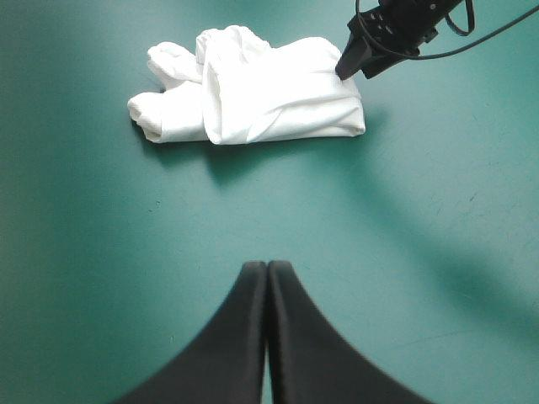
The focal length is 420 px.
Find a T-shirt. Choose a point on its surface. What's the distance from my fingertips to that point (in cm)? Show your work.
Where the fingertips would meet: at (271, 290), depth ≈ 12.0 cm
T-shirt: at (253, 104), depth ≈ 47.6 cm
Forward = object depth − fingertip depth = 47.6 − 12.0 = 35.6 cm
Right of the fingertips ≈ -1.6 cm
Down from the fingertips ≈ -11.9 cm
Distance = √(forward² + right² + down²) = √(35.6² + (-1.6)² + (-11.9)²) = 37.6 cm
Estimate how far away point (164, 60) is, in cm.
51.9
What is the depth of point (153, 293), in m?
0.41
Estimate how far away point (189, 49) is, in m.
0.60
